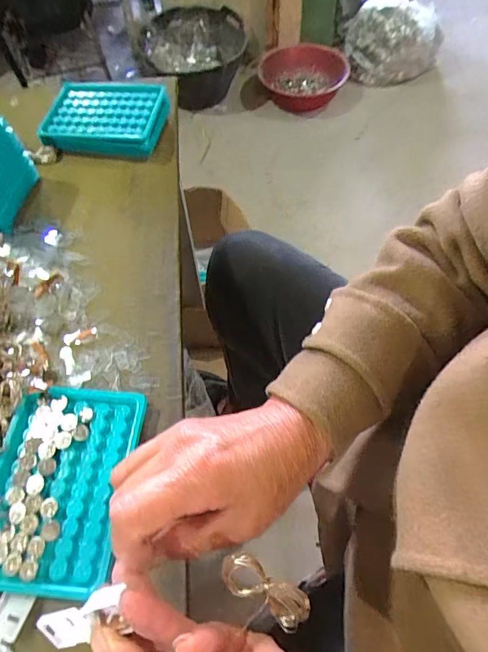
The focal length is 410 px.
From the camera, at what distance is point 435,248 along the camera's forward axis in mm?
292

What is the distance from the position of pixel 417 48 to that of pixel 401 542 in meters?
1.92

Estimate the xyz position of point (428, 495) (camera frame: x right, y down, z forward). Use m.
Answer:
(0.091, 0.084, 0.203)

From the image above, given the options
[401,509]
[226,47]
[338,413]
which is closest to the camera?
[401,509]

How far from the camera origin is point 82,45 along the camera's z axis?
157.6 cm

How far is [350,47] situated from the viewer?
1.58 m

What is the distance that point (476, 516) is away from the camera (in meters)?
0.19

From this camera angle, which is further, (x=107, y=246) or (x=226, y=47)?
(x=226, y=47)

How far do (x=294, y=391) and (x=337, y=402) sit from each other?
28 mm

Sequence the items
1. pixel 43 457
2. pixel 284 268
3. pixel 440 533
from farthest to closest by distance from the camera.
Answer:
1. pixel 284 268
2. pixel 43 457
3. pixel 440 533

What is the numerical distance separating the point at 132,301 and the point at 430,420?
0.26 metres

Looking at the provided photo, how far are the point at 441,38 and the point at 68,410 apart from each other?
2020 mm

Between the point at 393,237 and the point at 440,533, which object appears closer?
the point at 440,533

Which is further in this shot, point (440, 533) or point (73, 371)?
point (73, 371)

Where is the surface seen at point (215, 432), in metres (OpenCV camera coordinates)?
(-0.016, 0.059, 0.229)

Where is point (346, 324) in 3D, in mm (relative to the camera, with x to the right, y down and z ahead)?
(69, -1, 276)

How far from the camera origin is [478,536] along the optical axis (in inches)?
7.15

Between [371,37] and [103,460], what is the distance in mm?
1830

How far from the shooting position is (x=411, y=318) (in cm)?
27.3

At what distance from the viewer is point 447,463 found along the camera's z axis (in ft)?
0.66

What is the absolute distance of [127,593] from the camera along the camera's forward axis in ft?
0.62

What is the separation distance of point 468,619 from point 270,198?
1.61 meters

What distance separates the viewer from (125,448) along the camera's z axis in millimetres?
295
